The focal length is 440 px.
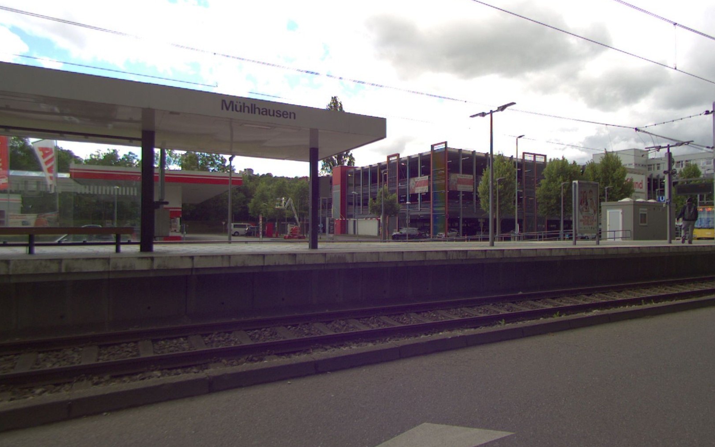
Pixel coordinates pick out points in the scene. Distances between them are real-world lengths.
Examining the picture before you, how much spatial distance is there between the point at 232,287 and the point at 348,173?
68.2 m

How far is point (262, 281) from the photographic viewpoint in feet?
27.6

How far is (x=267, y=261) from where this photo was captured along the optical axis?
774 cm

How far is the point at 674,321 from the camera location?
6673 millimetres

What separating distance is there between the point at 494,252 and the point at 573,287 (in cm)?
239

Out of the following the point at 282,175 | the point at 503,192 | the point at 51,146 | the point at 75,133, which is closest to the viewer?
the point at 75,133

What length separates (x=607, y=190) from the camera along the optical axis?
54464 mm

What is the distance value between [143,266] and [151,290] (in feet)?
2.97

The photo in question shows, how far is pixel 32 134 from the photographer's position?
9626 mm

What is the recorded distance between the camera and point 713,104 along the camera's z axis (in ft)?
70.0

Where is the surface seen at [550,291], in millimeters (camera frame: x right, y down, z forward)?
(4622, 1564, 10489)

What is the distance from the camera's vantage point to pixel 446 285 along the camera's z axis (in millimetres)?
10675

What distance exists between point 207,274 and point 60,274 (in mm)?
2245

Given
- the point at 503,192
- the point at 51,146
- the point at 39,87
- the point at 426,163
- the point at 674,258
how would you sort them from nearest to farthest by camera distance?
1. the point at 39,87
2. the point at 674,258
3. the point at 51,146
4. the point at 503,192
5. the point at 426,163

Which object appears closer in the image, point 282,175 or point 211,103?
point 211,103

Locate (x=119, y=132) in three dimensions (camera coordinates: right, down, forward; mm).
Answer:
(-5064, -1855, 9249)

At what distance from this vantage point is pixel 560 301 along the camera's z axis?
971 centimetres

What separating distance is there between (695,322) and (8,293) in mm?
10402

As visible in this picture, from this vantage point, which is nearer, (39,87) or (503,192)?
(39,87)

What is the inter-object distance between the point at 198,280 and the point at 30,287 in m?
2.43

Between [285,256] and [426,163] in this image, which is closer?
[285,256]

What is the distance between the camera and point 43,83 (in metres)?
6.47

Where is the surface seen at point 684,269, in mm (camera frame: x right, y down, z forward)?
(12192, 1647, 16302)
